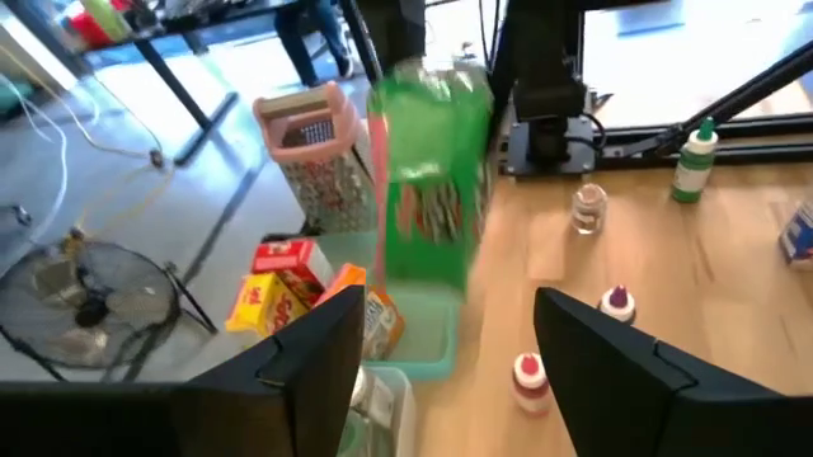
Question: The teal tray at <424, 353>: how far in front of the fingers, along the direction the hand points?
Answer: 0.32m

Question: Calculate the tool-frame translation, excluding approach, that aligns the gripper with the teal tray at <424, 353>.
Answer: right: 0.01m; down: 0.25m

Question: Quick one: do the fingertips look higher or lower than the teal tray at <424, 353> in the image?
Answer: higher

